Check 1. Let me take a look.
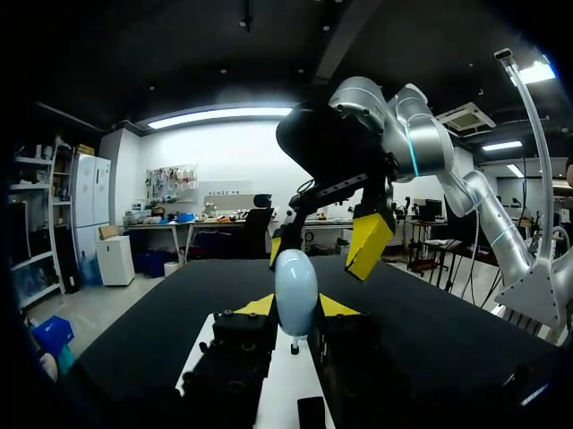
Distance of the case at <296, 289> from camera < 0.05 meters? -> no
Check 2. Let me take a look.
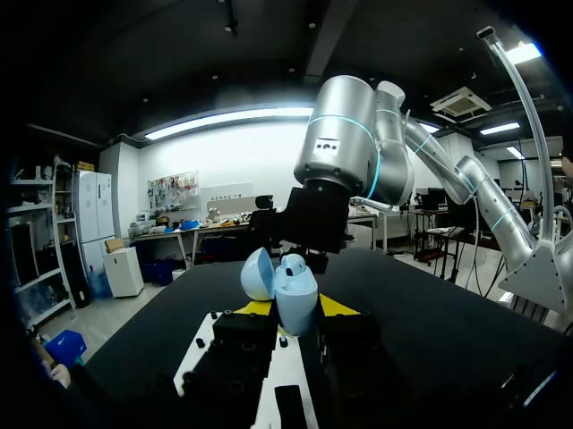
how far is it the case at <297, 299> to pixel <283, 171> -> 3.08 meters
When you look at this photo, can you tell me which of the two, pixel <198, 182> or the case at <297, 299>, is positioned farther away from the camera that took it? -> pixel <198, 182>
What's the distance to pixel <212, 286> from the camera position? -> 0.44 meters
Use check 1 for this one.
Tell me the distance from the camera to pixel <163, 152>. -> 2.66 meters
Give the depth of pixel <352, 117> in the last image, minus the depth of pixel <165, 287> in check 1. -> -0.17 meters
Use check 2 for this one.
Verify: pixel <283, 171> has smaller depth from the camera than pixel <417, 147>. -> no
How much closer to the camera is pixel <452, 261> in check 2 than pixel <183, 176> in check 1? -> 0.68 meters
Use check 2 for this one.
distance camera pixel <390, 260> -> 0.53 meters
